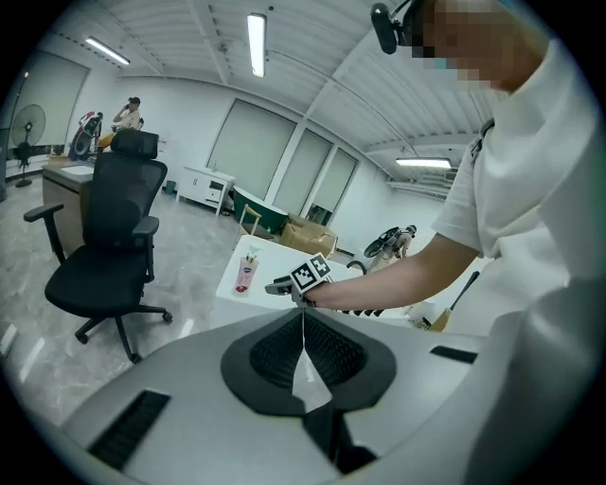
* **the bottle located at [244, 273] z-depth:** 0.5 metres
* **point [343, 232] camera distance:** 3.9 metres
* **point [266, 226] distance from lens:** 2.8 metres
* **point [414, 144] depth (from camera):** 1.8 metres
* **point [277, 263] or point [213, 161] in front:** Point [277, 263]
